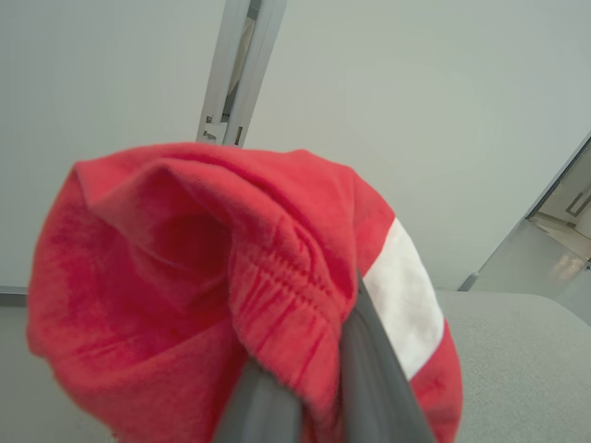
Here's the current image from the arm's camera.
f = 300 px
Which one is farther, camera-wise: the point at (567,398) or the point at (533,256)?
[A] the point at (533,256)
[B] the point at (567,398)
=> A
So how far away from us is the point at (574,381) in this picture?
[A] 810 millimetres
[B] 450 millimetres
=> B
Say which is more distant from the camera: the point at (120,66) or the point at (350,117).
[A] the point at (120,66)
[B] the point at (350,117)
=> B
How far is the point at (519,412) away from the point at (566,66)?
[A] 1575 millimetres
[B] 374 millimetres
[C] 767 millimetres
=> C
The point at (566,66) and the point at (519,412): which is further from the camera?
[A] the point at (519,412)
[B] the point at (566,66)
=> B
Q: distance between the point at (533,256) and the point at (567,398)?
[A] 2892 millimetres
[B] 6302 millimetres
=> A
